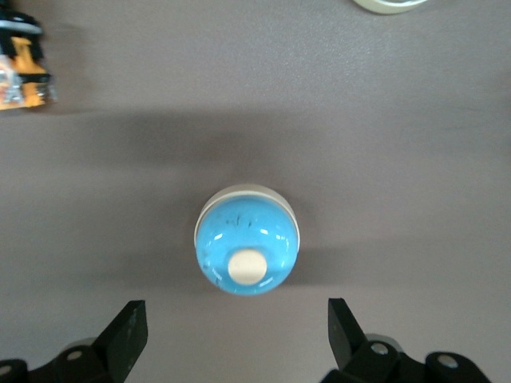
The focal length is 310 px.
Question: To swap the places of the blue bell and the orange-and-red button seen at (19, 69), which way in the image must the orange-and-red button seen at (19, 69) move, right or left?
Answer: right

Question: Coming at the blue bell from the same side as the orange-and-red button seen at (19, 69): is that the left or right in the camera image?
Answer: left

